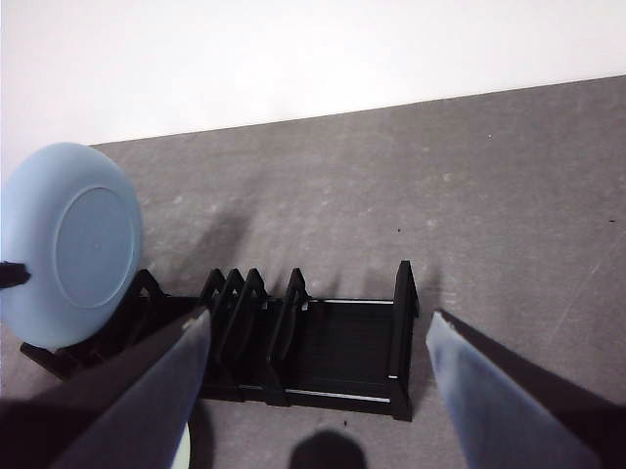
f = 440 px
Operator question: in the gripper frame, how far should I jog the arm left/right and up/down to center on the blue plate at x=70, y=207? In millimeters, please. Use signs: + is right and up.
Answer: [-215, -46]
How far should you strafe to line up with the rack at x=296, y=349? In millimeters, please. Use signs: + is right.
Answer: -24
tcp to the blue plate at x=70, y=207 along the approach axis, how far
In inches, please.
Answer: 9.9
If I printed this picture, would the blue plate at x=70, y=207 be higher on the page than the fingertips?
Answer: yes
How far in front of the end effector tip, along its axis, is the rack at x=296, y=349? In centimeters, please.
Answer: 26.8
